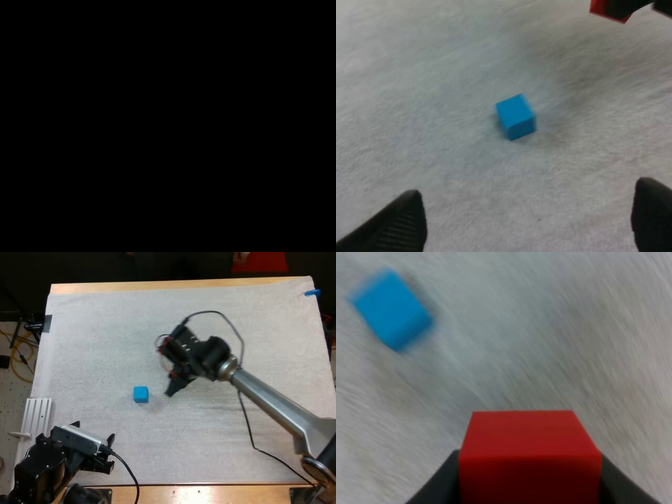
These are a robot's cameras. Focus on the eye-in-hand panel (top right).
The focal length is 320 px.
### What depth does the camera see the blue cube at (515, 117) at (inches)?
13.7 inches

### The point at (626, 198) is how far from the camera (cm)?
33.3 centimeters

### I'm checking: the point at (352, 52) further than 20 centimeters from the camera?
Yep

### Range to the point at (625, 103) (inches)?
15.5 inches

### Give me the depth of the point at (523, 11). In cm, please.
48.3 centimeters

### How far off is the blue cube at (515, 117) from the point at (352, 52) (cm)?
26.3 centimeters

